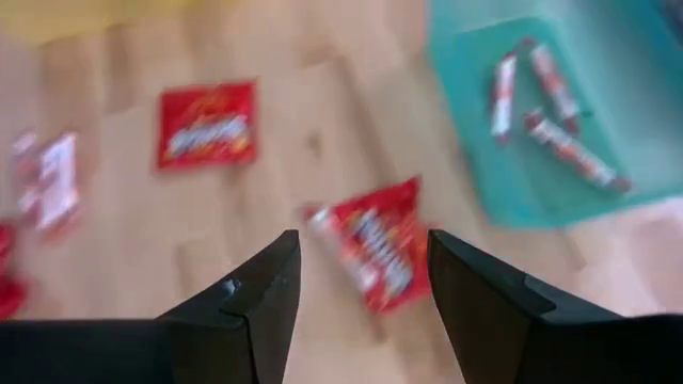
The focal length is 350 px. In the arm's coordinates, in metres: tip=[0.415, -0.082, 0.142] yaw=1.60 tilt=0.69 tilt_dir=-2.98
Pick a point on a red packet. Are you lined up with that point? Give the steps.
Red packet: pixel (371, 254)
Spot straight below the gripper: (376, 280)
Gap right in the image ≈ -0.003 m
Gap up in the image ≈ 0.017 m
Image right, in the arm's axes = (cos(yaw), sin(yaw)) = (cos(1.60), sin(1.60)) = (-0.029, 1.000)
Image up, in the arm's axes = (-sin(yaw), cos(yaw)) = (-1.000, -0.029)
Move = gap right × image right + gap up × image up = -0.003 × (-0.029, 1.000) + 0.017 × (-1.000, -0.029) = (-0.017, -0.003) m
Goal = tip + move = (0.415, -0.082) + (-0.017, -0.003) = (0.398, -0.085) m
Distance to move = √((-0.017)² + (-0.003)²) = 0.017 m
Lined up (within 0.02 m)? 0.017 < 0.02, so yes
